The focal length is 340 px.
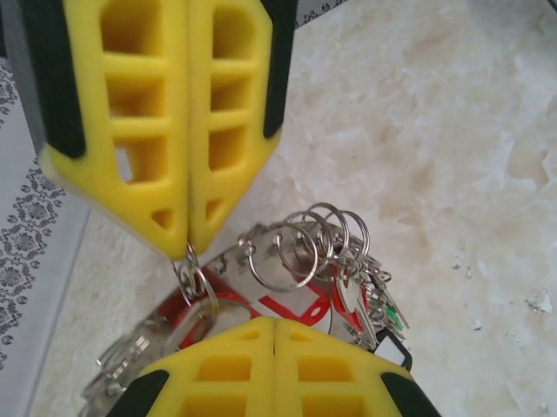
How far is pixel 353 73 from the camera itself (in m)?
0.424

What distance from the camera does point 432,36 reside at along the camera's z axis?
1.259 ft

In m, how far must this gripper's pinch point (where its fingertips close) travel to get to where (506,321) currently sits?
0.217

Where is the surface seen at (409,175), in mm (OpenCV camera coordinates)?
(129, -33, 322)

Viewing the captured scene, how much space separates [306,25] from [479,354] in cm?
49.5

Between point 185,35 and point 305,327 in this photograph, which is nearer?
point 185,35

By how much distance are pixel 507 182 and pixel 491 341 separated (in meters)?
0.126

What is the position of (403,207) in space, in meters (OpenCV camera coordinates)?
(0.119, -0.004, 0.311)

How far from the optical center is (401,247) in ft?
0.969

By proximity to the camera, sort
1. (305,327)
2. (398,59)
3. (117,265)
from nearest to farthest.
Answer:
(305,327), (398,59), (117,265)

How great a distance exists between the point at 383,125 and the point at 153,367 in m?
0.352

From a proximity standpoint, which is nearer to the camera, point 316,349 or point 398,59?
point 316,349

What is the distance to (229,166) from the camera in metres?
0.083

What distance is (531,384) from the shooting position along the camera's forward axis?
213 millimetres

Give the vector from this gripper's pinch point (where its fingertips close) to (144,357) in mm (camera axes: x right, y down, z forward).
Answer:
(-40, 11, 12)

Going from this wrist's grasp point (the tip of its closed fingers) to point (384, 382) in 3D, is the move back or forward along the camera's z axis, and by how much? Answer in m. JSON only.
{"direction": "back", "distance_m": 0.033}

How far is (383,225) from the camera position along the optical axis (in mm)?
314

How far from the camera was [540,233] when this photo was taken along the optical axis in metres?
0.246

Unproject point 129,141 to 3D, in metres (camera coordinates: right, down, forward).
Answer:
(-0.029, -0.014, 0.068)

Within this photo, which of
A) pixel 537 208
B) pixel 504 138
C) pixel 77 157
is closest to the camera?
pixel 77 157

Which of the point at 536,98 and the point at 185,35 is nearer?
the point at 185,35

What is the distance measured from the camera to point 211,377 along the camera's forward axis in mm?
73

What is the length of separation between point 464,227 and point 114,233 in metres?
0.496

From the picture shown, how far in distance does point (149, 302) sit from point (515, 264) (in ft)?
1.283

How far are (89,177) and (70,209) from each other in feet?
2.201

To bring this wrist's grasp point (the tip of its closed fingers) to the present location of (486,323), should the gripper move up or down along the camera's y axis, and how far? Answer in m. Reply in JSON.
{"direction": "down", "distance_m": 0.045}

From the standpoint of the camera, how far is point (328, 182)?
369 millimetres
